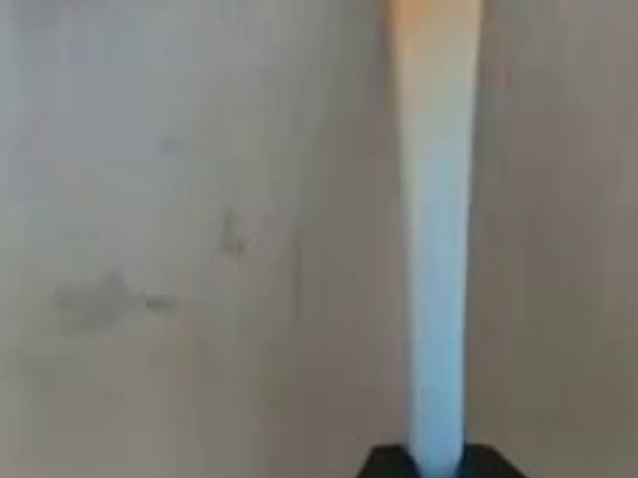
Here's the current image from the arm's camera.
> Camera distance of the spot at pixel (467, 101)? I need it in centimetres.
about 10.6 centimetres
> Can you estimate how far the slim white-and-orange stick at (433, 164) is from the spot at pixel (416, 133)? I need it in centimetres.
about 0.4 centimetres
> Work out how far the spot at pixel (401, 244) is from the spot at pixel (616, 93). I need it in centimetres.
about 3.1 centimetres
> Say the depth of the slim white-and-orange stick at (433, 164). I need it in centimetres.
about 10.7 centimetres
